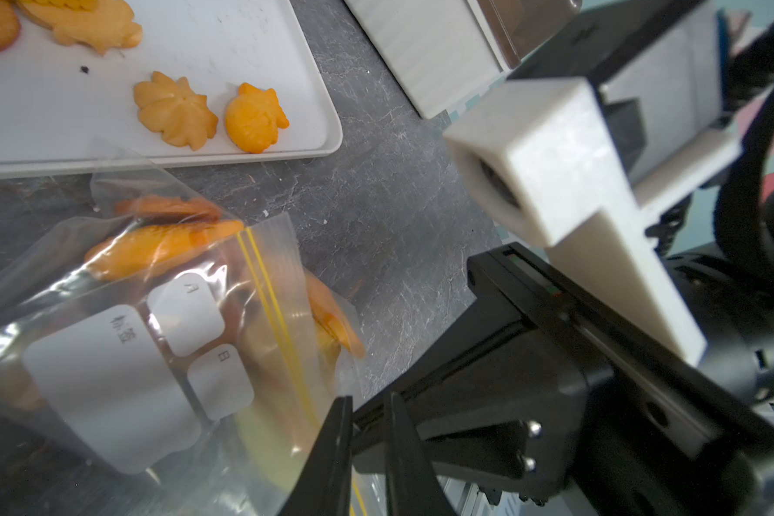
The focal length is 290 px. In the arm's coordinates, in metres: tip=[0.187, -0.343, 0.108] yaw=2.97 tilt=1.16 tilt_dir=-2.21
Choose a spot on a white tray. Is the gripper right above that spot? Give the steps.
White tray: pixel (27, 110)
Spot straight below the gripper: (237, 413)
Gap right in the picture ≈ -0.119 m
Gap up in the picture ≈ 0.109 m
Picture right, in the arm's axes = (cos(yaw), sin(yaw)) = (cos(2.97), sin(2.97)) = (-0.985, 0.171)
Picture up, in the arm's axes = (-sin(yaw), cos(yaw)) = (-0.171, -0.985)
Move = gap right * picture right + gap up * picture up = -0.119 * (-0.985, 0.171) + 0.109 * (-0.171, -0.985) = (0.099, -0.128) m
Target = tip + move = (0.187, -0.343) + (0.099, -0.128) = (0.286, -0.471) m
Length of the move = sqrt(0.099^2 + (-0.128)^2) = 0.162 m
Lined up (within 0.02 m)? 0.162 >= 0.02, so no
